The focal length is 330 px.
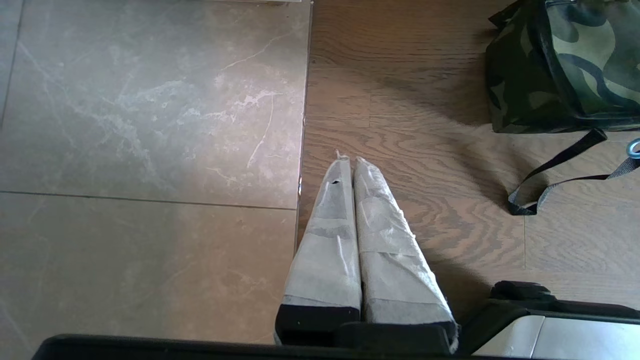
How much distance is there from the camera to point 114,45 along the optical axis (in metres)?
0.649

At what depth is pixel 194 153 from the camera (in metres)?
0.620

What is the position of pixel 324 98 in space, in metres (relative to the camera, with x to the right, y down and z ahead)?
(-0.001, -0.176, 0.640)

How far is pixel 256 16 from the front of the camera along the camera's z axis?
0.661 metres

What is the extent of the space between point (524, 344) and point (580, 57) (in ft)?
1.381

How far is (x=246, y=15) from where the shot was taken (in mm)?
661

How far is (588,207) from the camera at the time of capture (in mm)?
618

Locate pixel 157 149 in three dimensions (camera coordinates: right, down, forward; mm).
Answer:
(-329, -73, 620)

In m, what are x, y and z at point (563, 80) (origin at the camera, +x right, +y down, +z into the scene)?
(0.350, -0.157, 0.469)

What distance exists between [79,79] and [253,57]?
358 mm

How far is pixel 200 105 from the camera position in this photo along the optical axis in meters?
0.634

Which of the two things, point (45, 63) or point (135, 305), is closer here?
point (135, 305)

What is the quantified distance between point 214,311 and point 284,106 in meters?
0.412

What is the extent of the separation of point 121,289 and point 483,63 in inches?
32.85

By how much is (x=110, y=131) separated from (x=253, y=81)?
0.984 feet

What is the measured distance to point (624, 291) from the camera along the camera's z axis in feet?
1.976

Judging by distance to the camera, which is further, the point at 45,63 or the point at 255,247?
the point at 45,63

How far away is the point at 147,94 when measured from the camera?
635 millimetres

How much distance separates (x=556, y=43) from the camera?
1.560 ft

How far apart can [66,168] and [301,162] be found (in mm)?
465
